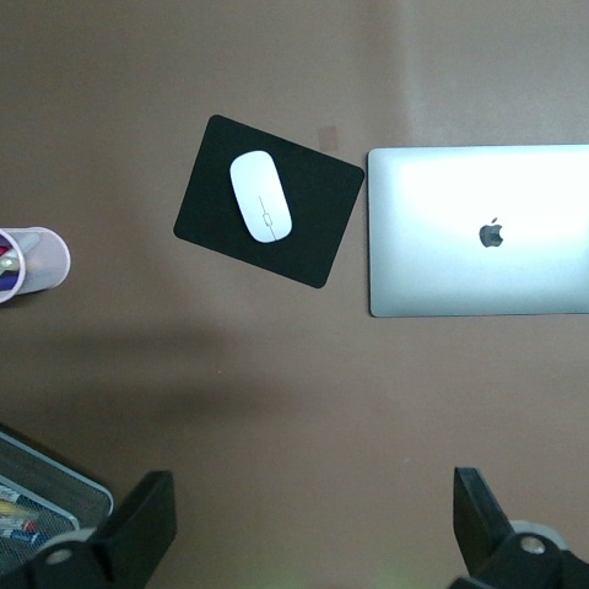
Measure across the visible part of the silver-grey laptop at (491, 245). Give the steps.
True size: about 20.7 cm
Opposite edges: (490, 147), (493, 313)
Size in the image = sqrt((493 - 490)^2 + (313 - 147)^2) = 166 px
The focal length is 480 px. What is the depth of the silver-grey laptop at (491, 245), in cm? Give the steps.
Depth = focal length * true size / size in the image = 480 * 20.7 / 166 = 59.9 cm
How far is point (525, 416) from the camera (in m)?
0.637
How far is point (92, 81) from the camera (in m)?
0.586
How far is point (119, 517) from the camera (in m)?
0.121
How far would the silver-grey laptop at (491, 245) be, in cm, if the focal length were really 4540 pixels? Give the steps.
Depth = focal length * true size / size in the image = 4540 * 20.7 / 166 = 566.1 cm
